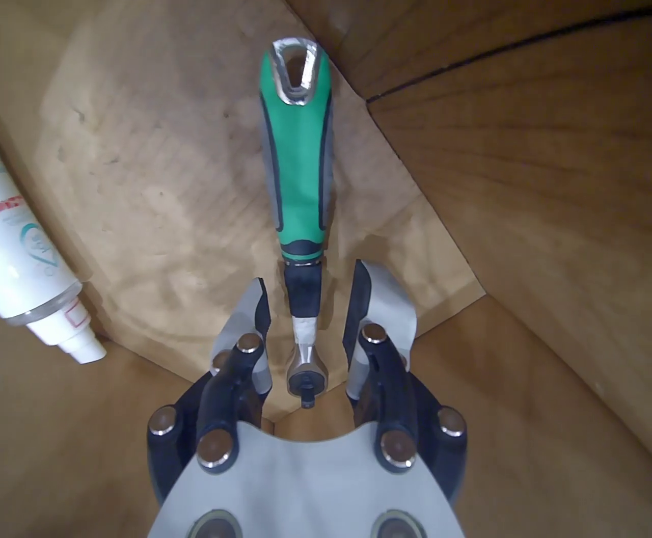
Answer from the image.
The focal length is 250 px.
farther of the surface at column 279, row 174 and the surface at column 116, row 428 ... surface at column 116, row 428
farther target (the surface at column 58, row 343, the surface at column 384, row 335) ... surface at column 58, row 343
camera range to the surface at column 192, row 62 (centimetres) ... 10
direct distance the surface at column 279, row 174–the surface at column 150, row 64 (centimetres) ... 7
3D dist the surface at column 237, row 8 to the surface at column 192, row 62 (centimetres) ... 3
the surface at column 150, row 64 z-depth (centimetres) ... 9
